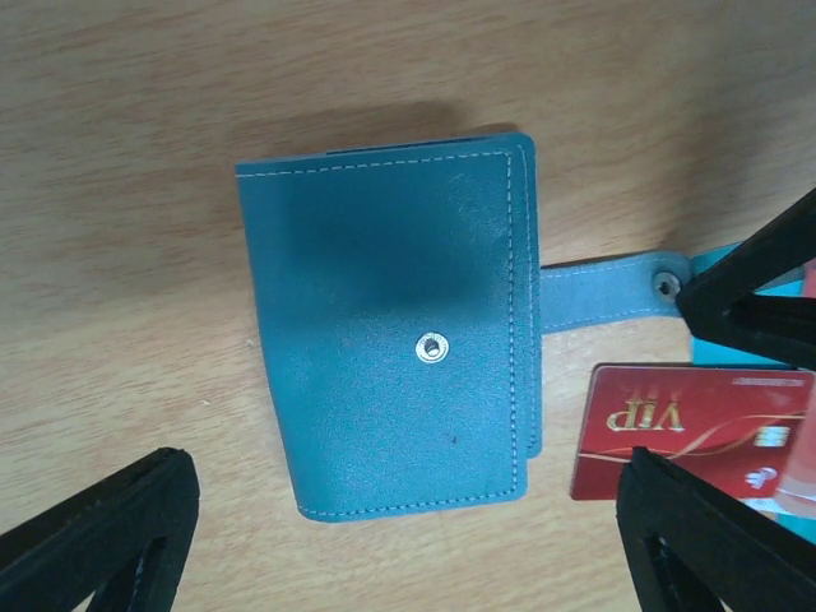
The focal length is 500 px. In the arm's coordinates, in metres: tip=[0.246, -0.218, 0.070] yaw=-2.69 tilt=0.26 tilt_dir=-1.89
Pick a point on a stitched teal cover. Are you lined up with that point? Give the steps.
Stitched teal cover: at (380, 247)
Spot straight below the gripper: (381, 391)
Error right in the picture ≈ 0.001 m
Error up in the picture ≈ 0.038 m
Picture right, in the arm's axes = (cos(yaw), sin(yaw)) = (cos(-2.69), sin(-2.69)) = (-0.900, -0.436)
Picture up, in the arm's axes = (-sin(yaw), cos(yaw)) = (0.436, -0.900)
Move = error right * picture right + error up * picture up = 0.001 * (-0.900, -0.436) + 0.038 * (0.436, -0.900) = (0.016, -0.035) m
New position = tip + move = (0.246, -0.218) + (0.016, -0.035) = (0.262, -0.253) m
Length of the move = sqrt(0.016^2 + (-0.035)^2) = 0.038 m
Lined up (within 0.02 m)? 0.038 >= 0.02, so no
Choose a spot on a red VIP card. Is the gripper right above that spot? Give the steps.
Red VIP card: at (727, 423)
Spot straight below the gripper: (381, 391)
Error right in the picture ≈ 0.129 m
Error up in the picture ≈ -0.032 m
Picture right, in the arm's axes = (cos(yaw), sin(yaw)) = (cos(-2.69), sin(-2.69)) = (-0.900, -0.436)
Picture up, in the arm's axes = (-sin(yaw), cos(yaw)) = (0.436, -0.900)
Move = error right * picture right + error up * picture up = 0.129 * (-0.900, -0.436) + (-0.032) * (0.436, -0.900) = (-0.130, -0.027) m
New position = tip + move = (0.246, -0.218) + (-0.130, -0.027) = (0.116, -0.245) m
Length of the move = sqrt((-0.130)^2 + (-0.027)^2) = 0.133 m
Lined up (within 0.02 m)? 0.133 >= 0.02, so no
